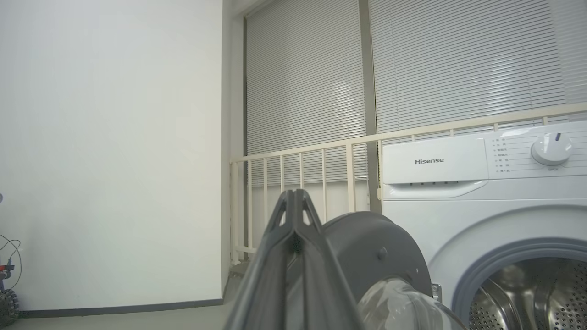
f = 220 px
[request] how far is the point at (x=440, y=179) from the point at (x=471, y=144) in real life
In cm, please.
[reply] 9.9 cm.
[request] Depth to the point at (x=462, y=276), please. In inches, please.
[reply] 17.9 in.
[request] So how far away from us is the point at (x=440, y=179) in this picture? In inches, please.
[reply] 19.2 in.
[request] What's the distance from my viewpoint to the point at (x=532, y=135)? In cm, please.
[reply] 40.8 cm.
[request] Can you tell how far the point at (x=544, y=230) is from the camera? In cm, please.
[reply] 38.7 cm.
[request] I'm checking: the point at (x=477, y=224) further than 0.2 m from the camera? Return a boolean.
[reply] True
